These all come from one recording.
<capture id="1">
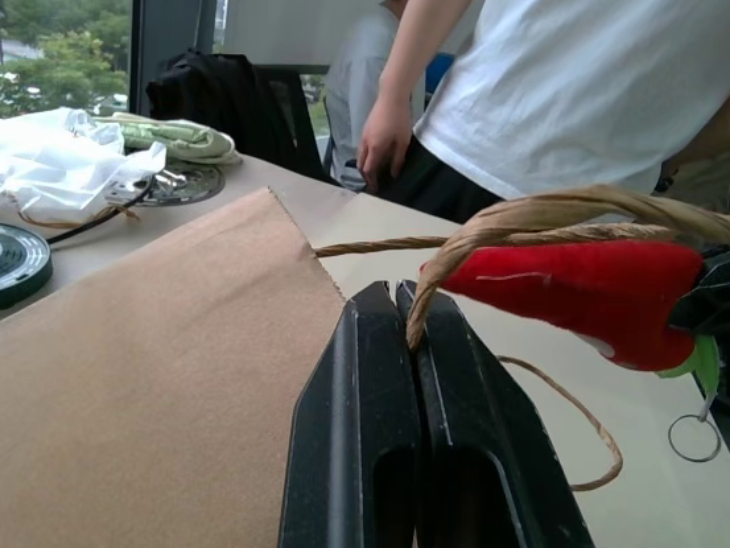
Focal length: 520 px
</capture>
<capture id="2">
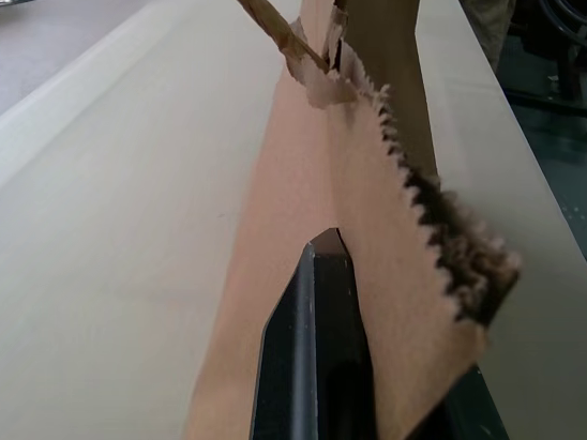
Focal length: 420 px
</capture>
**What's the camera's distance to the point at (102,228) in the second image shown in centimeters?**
20.8 centimeters.

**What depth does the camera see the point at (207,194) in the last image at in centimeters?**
Around 22.5 centimeters.

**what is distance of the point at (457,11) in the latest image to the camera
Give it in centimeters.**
Looks like 45.5 centimeters.

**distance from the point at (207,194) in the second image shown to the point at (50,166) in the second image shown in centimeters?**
Straight line: 9.9 centimeters.

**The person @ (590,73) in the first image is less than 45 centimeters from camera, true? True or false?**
False

